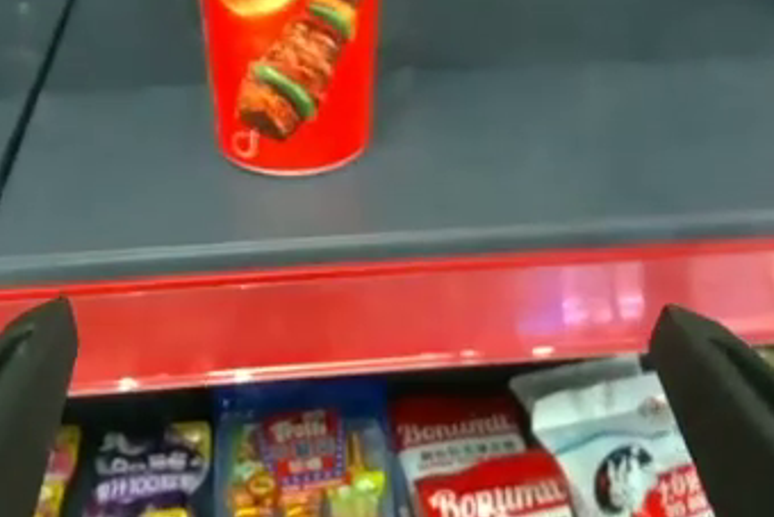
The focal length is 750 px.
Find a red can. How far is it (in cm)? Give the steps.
Pixel: (285, 53)
Opposite edges: (208, 56), (374, 56)
Size in pixels = 374 - 208 = 166 px
Real size ≈ 6.2 cm
Depth = focal length * real size / size in pixels = 750 * 6.2 / 166 = 28.0 cm
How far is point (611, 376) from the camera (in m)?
0.680
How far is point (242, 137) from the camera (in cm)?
29.3
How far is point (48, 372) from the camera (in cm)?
11.5
